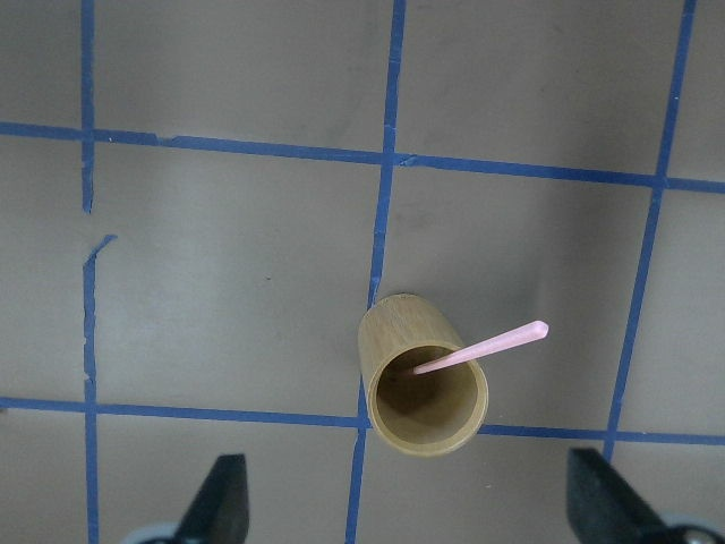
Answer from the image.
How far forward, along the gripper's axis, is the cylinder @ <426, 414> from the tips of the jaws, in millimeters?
235 mm.
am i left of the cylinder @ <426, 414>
Yep.
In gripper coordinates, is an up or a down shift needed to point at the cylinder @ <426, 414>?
Down.
